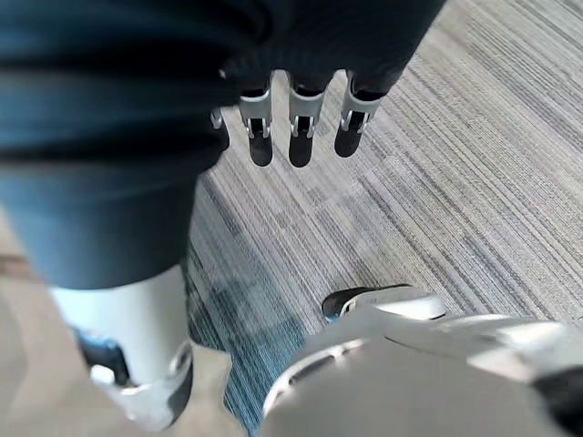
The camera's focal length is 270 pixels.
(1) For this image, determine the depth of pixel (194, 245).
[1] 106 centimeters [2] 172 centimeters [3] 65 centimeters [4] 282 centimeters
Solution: 3
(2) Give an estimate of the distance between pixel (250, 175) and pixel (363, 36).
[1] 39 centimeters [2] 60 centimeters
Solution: 2
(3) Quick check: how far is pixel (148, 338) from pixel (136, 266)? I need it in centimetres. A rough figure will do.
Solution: 2 centimeters
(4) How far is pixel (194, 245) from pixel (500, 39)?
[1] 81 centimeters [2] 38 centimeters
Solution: 1
